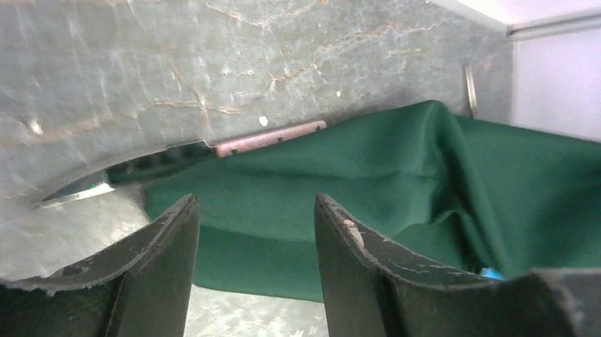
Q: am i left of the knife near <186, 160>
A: Nope.
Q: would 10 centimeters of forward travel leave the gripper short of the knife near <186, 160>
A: Nope.
